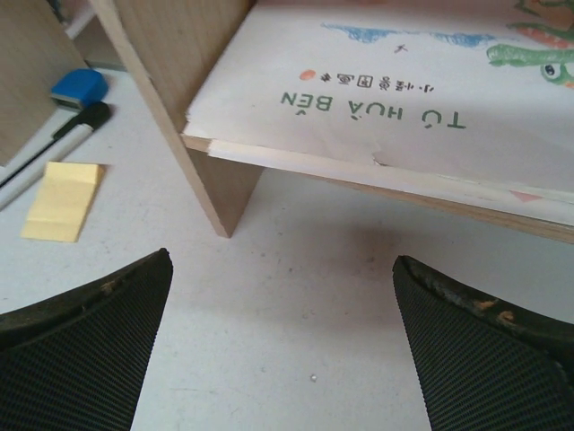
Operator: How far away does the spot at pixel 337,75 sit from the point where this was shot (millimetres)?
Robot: 177 mm
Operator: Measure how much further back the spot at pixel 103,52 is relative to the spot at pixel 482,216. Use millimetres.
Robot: 260 mm
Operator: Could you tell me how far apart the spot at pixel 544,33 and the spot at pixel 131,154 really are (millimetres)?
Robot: 330 mm
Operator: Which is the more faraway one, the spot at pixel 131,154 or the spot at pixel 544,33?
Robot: the spot at pixel 131,154
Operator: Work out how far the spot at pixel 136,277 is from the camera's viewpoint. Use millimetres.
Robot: 115 mm
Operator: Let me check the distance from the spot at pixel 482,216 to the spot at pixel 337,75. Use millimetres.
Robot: 96 mm
